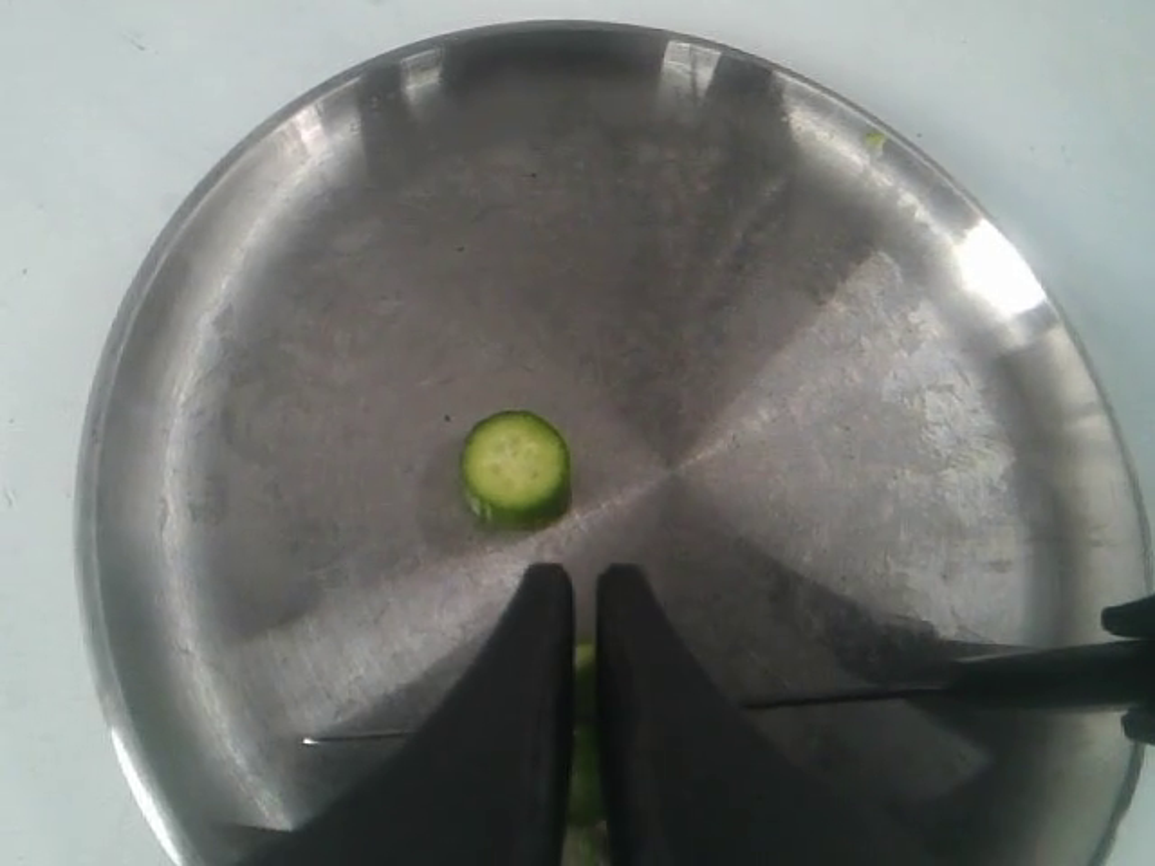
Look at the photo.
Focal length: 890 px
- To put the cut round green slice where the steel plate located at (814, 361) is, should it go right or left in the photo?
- right
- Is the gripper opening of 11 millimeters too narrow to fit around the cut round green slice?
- yes
